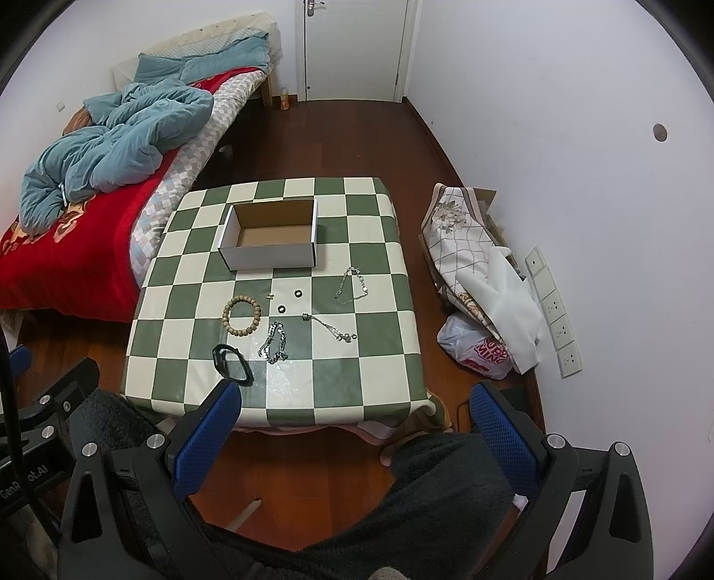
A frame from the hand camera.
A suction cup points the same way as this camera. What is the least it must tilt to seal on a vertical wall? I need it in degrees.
58°
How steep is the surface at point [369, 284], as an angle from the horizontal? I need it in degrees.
0°
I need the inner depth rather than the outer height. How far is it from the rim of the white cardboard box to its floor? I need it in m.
0.07 m
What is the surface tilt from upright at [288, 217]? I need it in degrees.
4°
